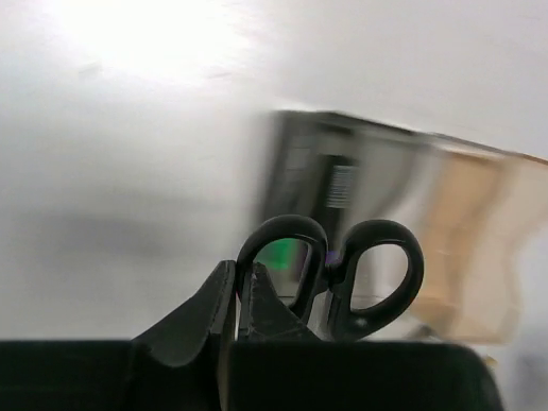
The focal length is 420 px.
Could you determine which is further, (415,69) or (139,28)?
(415,69)

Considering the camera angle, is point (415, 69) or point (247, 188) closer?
point (247, 188)

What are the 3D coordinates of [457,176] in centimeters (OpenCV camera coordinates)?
(16.6, -2.6, 38.4)

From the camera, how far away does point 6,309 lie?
10.24 inches

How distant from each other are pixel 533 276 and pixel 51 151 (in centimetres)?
49.7

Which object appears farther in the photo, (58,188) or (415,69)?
(415,69)

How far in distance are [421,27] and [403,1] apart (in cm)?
2.5

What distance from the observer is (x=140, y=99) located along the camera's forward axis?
0.26m

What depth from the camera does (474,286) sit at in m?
0.44

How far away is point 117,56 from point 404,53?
20.9 cm

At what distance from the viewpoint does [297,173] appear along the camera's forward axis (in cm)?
31.5

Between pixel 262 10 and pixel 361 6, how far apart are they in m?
0.07

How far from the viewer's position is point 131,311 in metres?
0.29

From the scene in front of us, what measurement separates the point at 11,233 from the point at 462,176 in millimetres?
364

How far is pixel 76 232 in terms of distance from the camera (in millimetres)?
265

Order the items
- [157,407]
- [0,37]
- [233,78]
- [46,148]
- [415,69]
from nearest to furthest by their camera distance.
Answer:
[157,407] < [0,37] < [46,148] < [233,78] < [415,69]

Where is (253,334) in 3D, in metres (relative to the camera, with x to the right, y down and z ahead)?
(-0.004, 0.026, 0.082)

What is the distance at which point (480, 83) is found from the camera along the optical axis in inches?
14.34

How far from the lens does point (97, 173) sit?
26.0 centimetres

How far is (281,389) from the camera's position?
0.03m

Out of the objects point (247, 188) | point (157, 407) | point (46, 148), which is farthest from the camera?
point (247, 188)

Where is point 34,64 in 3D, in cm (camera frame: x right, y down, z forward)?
(-13.5, -8.0, 23.2)

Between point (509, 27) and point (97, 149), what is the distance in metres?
0.34
